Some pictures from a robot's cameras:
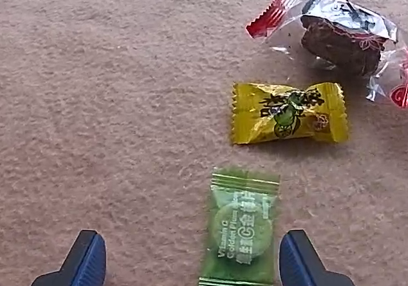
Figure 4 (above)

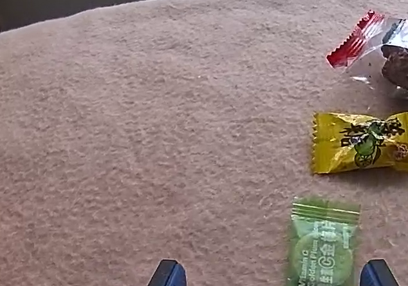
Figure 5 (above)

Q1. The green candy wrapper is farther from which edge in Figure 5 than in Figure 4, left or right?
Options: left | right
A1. left

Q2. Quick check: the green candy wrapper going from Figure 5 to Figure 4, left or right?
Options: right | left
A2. left

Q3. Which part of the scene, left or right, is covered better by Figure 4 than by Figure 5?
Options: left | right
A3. right

